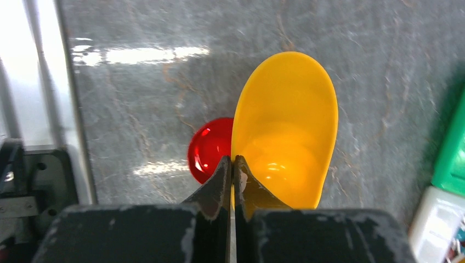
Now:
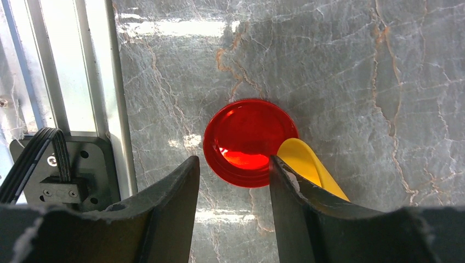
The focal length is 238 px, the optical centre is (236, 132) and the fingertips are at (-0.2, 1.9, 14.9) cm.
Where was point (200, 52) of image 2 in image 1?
[148, 67]
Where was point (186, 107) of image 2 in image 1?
[139, 115]
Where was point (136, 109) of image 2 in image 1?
[93, 120]
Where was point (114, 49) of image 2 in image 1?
[69, 68]
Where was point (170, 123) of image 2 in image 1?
[126, 130]
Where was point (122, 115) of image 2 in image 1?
[79, 127]
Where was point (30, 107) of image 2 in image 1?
out of view
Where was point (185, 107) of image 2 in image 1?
[138, 115]
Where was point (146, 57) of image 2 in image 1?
[100, 73]
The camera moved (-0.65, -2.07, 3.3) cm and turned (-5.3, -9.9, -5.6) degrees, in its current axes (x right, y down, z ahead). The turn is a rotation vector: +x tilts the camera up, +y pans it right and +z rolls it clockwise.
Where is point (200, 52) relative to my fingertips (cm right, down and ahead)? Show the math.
Match in image 1: (148, 67)
Lens distortion: small
Without the rotation = (148, 67) rotated by (5.3, 9.9, 5.6) degrees = (198, 40)
Disparity in y = 40 - 52 = -12 px
Pixels from centre = 40 - 132 = -92 px
Depth = (focal length × move down - pixels from centre × move ahead) / disparity = (238 × (-2.07) - (-92) × 3.3) / (-12) = (-492.66 - (-303.6)) / (-12) = -189.06 / (-12) = 15.8 cm
Right of the camera = (x - centre x) × depth / focal length = (200 - 236) × 15.8 / 238 = -2.4 cm
Down from the camera = (y - centre y) × depth / focal length = (52 - 132) × 15.8 / 238 = -5.3 cm
From the fingertips = (right, down, depth) - fingertips = (-2.4, -5.3, 15.8) - (-0.2, 1.9, 14.9) = (-2.2, -7.2, 0.9) cm
Between the fingers? no
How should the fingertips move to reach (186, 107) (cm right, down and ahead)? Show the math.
Match in image 1: (139, 115)
Lens distortion: small
Without the rotation = (139, 115) rotated by (5.3, 9.9, 5.6) degrees = (186, 87)
Disparity in y = 87 - 107 = -20 px
Pixels from centre = 87 - 132 = -45 px
Depth = (focal length × move down - pixels from centre × move ahead) / disparity = (238 × (-2.07) - (-45) × 3.3) / (-20) = (-492.66 - (-148.5)) / (-20) = -344.16 / (-20) = 17.2 cm
Right of the camera = (x - centre x) × depth / focal length = (186 - 236) × 17.2 / 238 = -3.6 cm
Down from the camera = (y - centre y) × depth / focal length = (107 - 132) × 17.2 / 238 = -1.8 cm
From the fingertips = (right, down, depth) - fingertips = (-3.6, -1.8, 17.2) - (-0.2, 1.9, 14.9) = (-3.4, -3.7, 2.3) cm
Between the fingers? no
